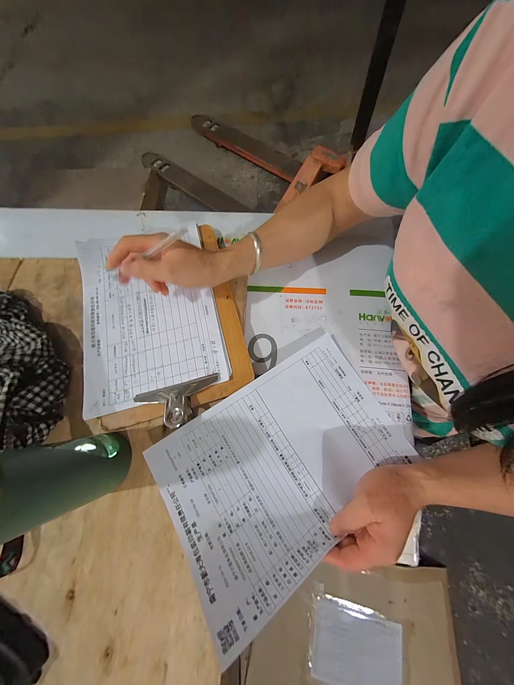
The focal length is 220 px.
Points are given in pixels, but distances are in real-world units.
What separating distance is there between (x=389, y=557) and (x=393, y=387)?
18.5cm

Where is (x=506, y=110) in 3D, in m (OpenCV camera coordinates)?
(0.147, -0.136, 0.129)

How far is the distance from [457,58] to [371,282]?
23.6 centimetres

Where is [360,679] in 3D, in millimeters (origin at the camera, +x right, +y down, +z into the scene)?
(368, 1200, 785)

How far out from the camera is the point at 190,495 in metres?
0.261

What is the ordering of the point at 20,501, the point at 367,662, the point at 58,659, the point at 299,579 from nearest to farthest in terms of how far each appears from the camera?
the point at 20,501
the point at 299,579
the point at 58,659
the point at 367,662

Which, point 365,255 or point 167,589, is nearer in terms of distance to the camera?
point 167,589

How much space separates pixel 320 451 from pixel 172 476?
18.9 centimetres

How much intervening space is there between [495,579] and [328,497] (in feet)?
4.622

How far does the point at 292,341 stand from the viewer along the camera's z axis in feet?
1.114

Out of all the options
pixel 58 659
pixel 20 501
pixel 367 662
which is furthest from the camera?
pixel 367 662

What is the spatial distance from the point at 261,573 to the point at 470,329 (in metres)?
0.291

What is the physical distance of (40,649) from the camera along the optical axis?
23.9 cm

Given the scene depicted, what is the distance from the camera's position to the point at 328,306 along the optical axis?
1.150ft

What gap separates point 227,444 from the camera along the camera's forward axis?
11.23 inches

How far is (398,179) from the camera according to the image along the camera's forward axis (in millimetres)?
223

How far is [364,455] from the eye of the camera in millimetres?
291

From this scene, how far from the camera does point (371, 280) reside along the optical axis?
35.6 centimetres

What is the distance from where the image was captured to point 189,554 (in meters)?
0.232

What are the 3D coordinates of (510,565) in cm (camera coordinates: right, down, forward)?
(111.1, 97.8, 96.5)

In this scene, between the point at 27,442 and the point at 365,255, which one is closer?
the point at 27,442

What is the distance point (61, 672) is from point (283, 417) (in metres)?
0.354

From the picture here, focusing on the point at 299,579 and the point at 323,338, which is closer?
the point at 299,579
